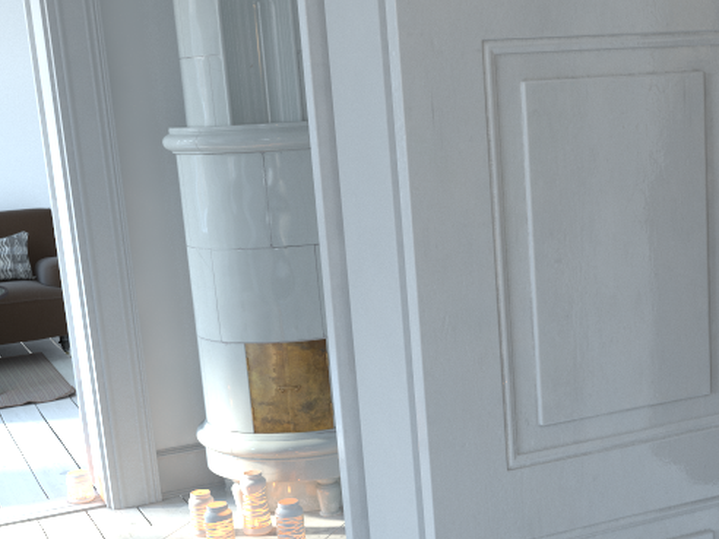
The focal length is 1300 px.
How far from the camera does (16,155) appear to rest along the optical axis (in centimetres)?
849

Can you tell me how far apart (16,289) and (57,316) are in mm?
265

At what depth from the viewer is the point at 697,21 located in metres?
1.89

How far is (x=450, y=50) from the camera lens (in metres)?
1.76

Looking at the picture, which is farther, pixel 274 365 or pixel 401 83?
pixel 274 365

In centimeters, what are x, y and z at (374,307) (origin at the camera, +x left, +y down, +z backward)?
(-2, 6, -196)

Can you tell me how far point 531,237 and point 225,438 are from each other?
2845mm

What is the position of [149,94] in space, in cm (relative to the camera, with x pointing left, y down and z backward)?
(73, -61, -475)

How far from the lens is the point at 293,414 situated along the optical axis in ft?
14.5

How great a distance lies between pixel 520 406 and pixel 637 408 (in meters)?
0.20

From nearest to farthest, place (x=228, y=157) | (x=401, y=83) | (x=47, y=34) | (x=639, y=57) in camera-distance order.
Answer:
(x=401, y=83), (x=639, y=57), (x=228, y=157), (x=47, y=34)

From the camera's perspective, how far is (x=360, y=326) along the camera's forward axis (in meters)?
2.03

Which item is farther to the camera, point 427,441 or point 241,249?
point 241,249

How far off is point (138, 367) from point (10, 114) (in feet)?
13.6

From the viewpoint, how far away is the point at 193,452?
4902 millimetres

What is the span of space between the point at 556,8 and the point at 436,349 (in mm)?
499

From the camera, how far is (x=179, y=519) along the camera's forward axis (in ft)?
15.1

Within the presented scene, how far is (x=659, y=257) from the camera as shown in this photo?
1907 millimetres

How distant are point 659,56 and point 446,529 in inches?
29.6

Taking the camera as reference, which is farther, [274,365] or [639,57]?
[274,365]

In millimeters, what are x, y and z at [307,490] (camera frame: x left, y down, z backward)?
(182, 771, -4533)

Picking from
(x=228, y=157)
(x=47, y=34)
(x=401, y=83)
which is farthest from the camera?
(x=47, y=34)

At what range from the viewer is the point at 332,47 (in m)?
1.99
